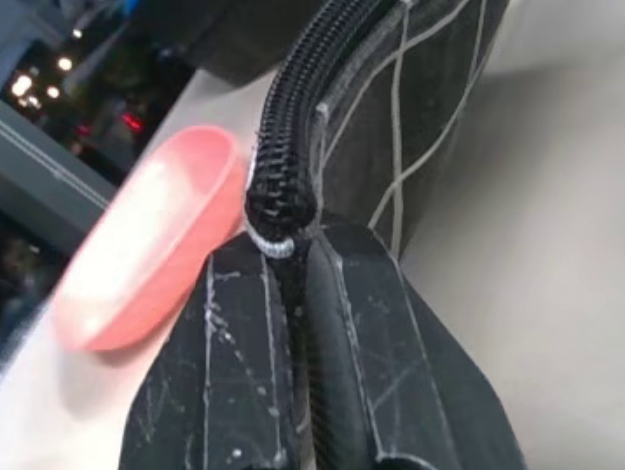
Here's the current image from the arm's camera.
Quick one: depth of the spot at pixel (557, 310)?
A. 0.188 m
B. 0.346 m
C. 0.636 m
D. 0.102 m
A
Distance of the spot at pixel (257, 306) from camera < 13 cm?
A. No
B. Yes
B
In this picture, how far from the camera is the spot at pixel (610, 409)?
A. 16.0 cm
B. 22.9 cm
A
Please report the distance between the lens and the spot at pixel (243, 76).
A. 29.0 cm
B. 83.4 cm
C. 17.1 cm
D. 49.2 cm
D
